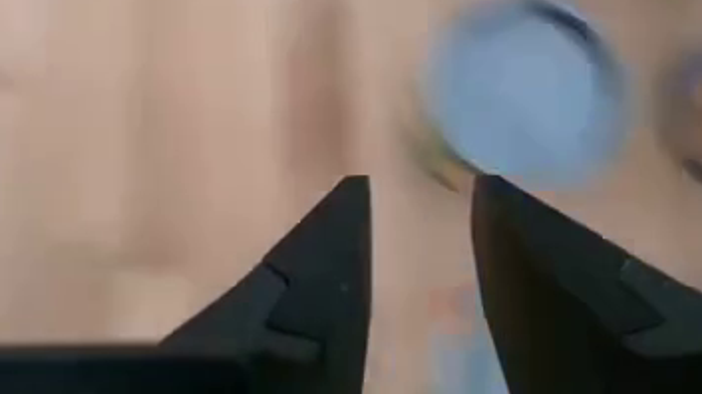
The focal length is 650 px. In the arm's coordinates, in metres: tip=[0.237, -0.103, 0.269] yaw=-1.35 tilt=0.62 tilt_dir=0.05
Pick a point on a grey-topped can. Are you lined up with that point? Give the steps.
Grey-topped can: at (526, 94)
Spot straight below the gripper: (324, 249)
Error right in the image ≈ 0.053 m
Error up in the image ≈ 0.045 m
Image right, in the arm's axes = (cos(yaw), sin(yaw)) = (cos(-1.35), sin(-1.35)) = (0.219, -0.976)
Image up, in the arm's axes = (-sin(yaw), cos(yaw)) = (0.976, 0.219)
Move = error right * image right + error up * image up = 0.053 * (0.219, -0.976) + 0.045 * (0.976, 0.219) = (0.056, -0.042) m
New position = tip + move = (0.237, -0.103) + (0.056, -0.042) = (0.293, -0.145) m
Distance to move = sqrt(0.056^2 + (-0.042)^2) = 0.070 m
Lined up (within 0.02 m)? 0.070 >= 0.02, so no
